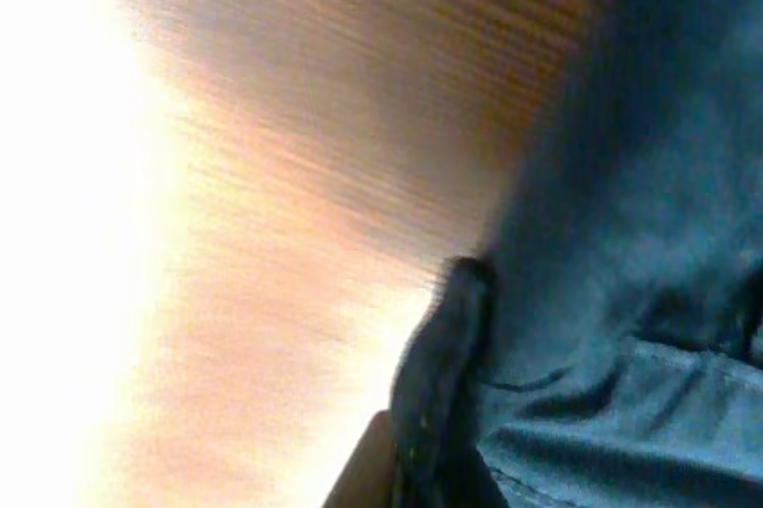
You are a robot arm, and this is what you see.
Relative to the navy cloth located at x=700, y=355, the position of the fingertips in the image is lower.
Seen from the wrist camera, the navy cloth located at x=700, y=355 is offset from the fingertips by 6.3 centimetres to the right.
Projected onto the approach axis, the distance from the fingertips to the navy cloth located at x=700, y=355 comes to 3.4 centimetres.
